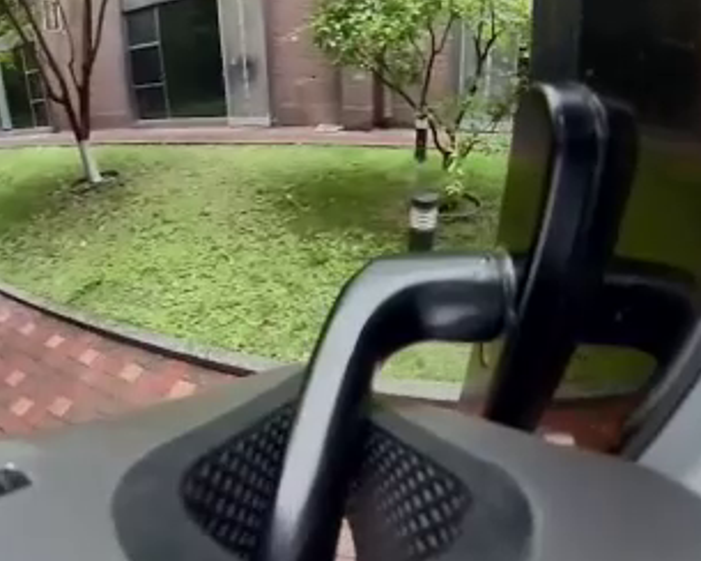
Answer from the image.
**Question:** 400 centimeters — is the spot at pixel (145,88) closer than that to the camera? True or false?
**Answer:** False

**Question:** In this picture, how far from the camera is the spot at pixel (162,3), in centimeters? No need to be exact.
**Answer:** 465 centimeters

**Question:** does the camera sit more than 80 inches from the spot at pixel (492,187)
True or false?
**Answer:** True

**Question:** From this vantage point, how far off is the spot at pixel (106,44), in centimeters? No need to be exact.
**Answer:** 504 centimeters

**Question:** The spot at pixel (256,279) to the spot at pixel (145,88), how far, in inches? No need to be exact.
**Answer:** 261 inches

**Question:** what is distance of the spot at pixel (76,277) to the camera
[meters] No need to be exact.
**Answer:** 1.92 meters

